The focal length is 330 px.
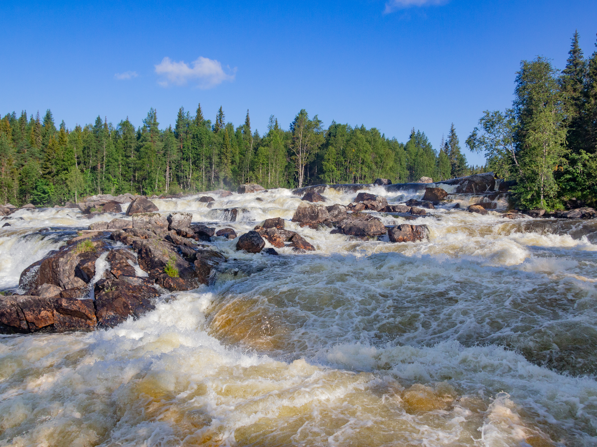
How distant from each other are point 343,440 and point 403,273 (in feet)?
25.0

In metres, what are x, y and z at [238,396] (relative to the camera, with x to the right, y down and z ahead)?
(-0.86, 2.47, 4.65)

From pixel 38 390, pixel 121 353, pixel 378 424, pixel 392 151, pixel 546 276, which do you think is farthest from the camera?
pixel 392 151

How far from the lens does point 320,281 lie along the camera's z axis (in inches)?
403

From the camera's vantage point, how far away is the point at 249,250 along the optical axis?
14.0 meters

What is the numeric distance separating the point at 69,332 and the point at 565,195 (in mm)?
28688

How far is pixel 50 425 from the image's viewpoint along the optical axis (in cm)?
411

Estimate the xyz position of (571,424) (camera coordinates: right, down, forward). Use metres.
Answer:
(3.26, 2.40, 3.92)

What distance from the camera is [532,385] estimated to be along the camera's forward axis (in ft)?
15.7

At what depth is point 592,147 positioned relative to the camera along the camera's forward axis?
2568 cm

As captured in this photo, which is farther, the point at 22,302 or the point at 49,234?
the point at 49,234

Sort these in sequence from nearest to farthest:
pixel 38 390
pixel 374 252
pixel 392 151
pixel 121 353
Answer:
pixel 38 390 < pixel 121 353 < pixel 374 252 < pixel 392 151

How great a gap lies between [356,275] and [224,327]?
15.8 ft

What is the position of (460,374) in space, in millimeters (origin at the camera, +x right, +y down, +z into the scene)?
(2543, 2370, 5128)

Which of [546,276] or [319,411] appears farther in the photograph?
[546,276]

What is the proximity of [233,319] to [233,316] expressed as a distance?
0.12 m

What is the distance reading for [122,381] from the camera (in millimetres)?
5157

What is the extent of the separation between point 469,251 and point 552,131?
16775 mm

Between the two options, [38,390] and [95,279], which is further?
[95,279]

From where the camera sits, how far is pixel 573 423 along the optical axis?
155 inches

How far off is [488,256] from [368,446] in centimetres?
1044

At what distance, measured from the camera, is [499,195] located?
24.9m

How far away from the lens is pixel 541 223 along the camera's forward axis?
55.2 ft
